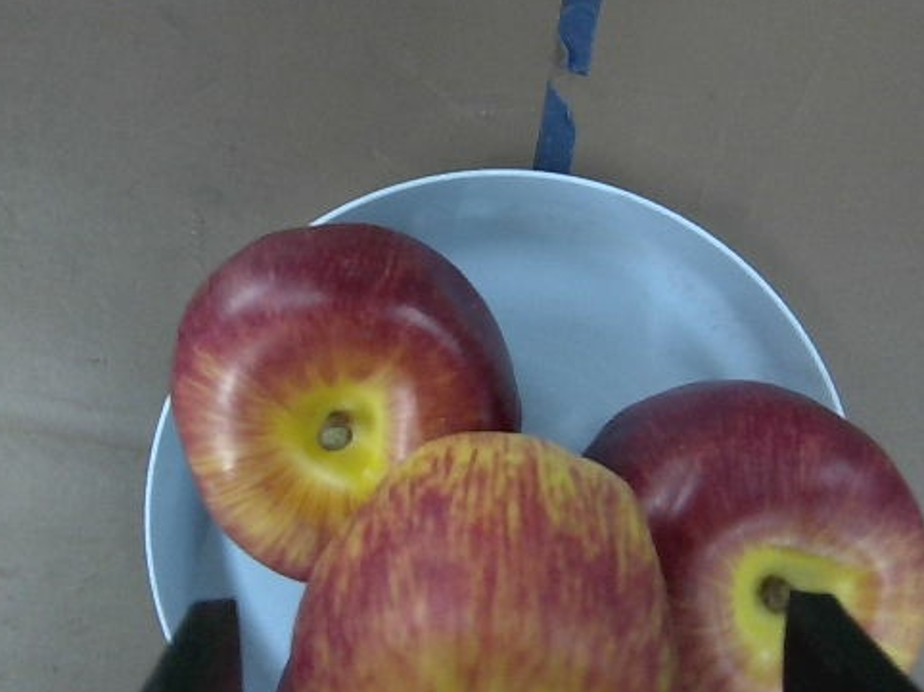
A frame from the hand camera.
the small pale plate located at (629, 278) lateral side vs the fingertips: right
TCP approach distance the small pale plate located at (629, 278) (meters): 0.077
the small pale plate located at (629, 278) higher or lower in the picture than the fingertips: higher
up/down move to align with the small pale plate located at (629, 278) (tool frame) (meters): 0.055 up
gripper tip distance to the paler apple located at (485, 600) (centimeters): 4.4
